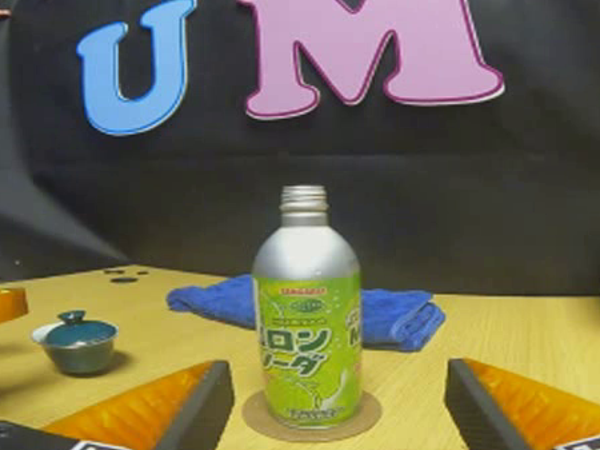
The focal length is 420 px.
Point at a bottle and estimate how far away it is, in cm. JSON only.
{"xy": [306, 261], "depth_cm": 25.0}
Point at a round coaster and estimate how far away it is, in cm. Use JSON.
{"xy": [258, 418], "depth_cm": 28.4}
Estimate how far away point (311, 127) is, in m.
0.620
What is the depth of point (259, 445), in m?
0.249
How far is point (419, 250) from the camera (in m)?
0.615
